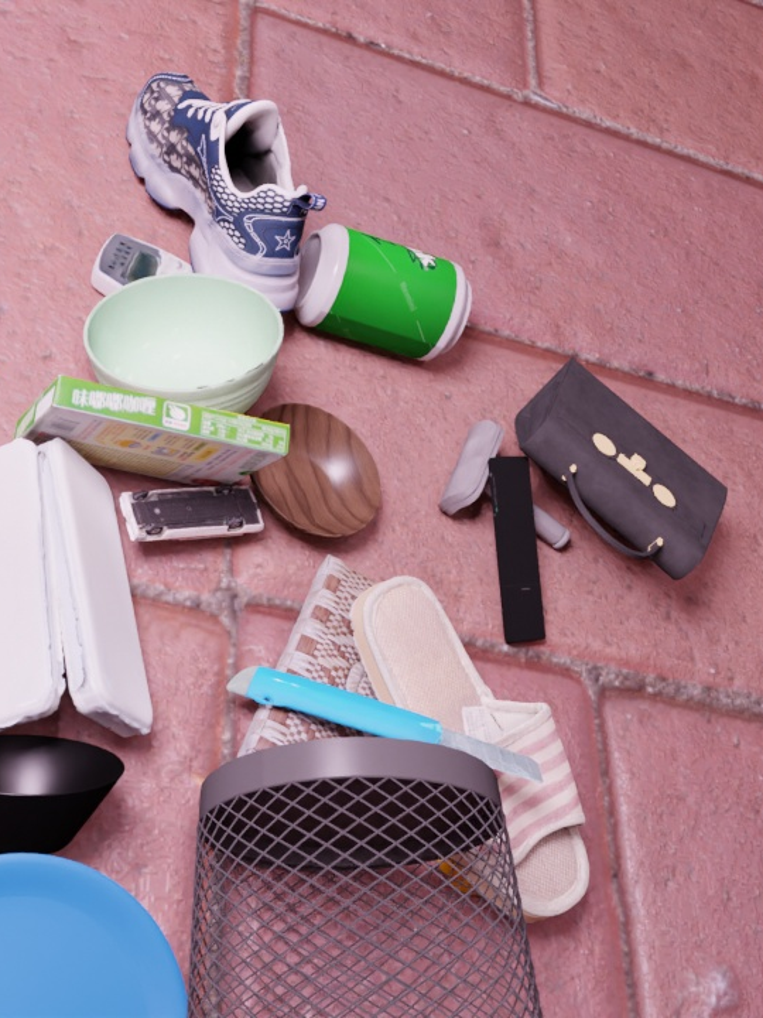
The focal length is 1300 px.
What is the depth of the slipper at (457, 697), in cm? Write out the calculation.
Edges: (368, 588), (581, 899)
Actual size parallel to the image plane ≈ 26.7 cm
Size in pixels = √((581 - 368)² + (899 - 588)²) = 377 px
Distance = focal length · actual size / size in pixels = 1300 · 26.7 / 377 = 92.1 cm
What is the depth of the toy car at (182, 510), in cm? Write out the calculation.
Edges: (123, 518), (260, 509)
Actual size parallel to the image plane ≈ 10.2 cm
Size in pixels = √((260 - 123)² + (518 - 509)²) = 137 px
Distance = focal length · actual size / size in pixels = 1300 · 10.2 / 137 = 96.8 cm
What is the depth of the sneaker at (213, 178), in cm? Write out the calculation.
Edges: (127, 140), (326, 201)
Actual size parallel to the image plane ≈ 17.2 cm
Size in pixels = √((326 - 127)² + (201 - 140)²) = 208 px
Distance = focal length · actual size / size in pixels = 1300 · 17.2 / 208 = 107.5 cm
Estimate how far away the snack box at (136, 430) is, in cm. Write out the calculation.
Edges: (27, 409), (275, 461)
Actual size parallel to the image plane ≈ 18.1 cm
Size in pixels = √((275 - 27)² + (461 - 409)²) = 253 px
Distance = focal length · actual size / size in pixels = 1300 · 18.1 / 253 = 93.0 cm
